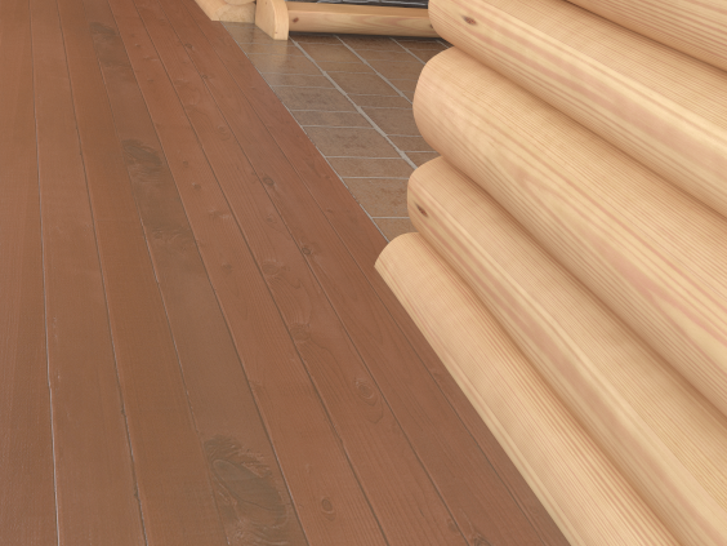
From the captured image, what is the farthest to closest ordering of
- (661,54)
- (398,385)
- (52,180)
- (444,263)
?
1. (52,180)
2. (444,263)
3. (398,385)
4. (661,54)

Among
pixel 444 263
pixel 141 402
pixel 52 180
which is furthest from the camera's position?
pixel 52 180

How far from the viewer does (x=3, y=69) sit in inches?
251

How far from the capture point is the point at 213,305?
12.7 feet

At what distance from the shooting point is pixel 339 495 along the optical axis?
2.95 metres

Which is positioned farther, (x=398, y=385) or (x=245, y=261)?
(x=245, y=261)

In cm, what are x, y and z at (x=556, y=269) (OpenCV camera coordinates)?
(56, -1, 331)

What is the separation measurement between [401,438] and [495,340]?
0.49 metres

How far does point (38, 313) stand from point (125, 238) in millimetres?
712

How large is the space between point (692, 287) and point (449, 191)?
5.23 feet

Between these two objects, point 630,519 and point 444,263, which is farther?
point 444,263

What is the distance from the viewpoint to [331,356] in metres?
3.64

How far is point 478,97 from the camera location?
3.64 metres

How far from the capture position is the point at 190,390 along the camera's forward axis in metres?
3.34

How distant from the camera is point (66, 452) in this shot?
9.80 feet

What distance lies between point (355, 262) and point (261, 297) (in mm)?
517

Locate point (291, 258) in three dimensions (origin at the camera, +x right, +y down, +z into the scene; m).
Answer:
(-0.27, -0.06, 4.33)

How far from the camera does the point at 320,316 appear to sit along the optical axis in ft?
12.8

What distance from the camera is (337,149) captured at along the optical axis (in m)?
5.69

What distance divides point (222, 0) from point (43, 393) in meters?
5.66

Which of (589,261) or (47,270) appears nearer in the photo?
(589,261)

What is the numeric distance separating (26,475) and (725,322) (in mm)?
1704

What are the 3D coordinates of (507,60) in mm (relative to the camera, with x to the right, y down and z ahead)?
(433, -641, 3401)
